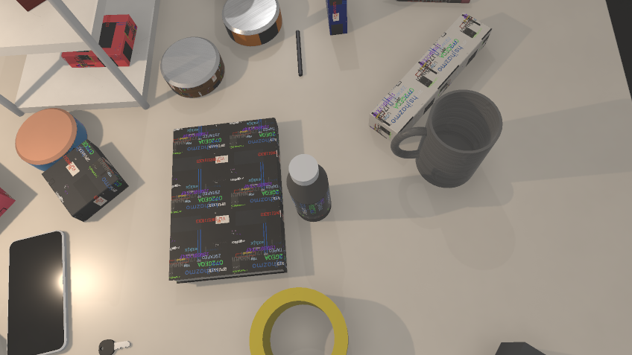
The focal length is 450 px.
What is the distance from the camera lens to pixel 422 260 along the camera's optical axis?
53.7 centimetres

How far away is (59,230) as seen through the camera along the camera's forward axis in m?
0.58

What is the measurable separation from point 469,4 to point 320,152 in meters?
0.32

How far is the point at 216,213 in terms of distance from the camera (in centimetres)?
55.0

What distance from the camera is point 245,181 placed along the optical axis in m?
0.56

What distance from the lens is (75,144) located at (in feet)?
1.97

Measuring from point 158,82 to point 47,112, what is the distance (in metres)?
0.15

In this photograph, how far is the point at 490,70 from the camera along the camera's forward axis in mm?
621

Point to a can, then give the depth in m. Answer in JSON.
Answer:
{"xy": [252, 17], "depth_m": 0.641}

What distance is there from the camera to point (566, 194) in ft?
1.81

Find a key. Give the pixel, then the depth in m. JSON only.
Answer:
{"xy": [111, 347], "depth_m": 0.526}

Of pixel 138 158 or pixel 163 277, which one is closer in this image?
pixel 163 277

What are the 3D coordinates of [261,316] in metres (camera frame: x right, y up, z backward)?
(-0.059, -0.149, -0.482)

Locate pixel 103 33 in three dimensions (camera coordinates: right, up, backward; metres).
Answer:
(-0.304, 0.205, -0.639)

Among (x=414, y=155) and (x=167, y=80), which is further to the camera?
(x=167, y=80)

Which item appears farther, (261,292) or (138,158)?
(138,158)

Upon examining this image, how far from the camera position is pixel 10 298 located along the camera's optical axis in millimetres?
551

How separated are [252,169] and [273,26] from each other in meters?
0.22

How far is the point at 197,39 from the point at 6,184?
331 millimetres
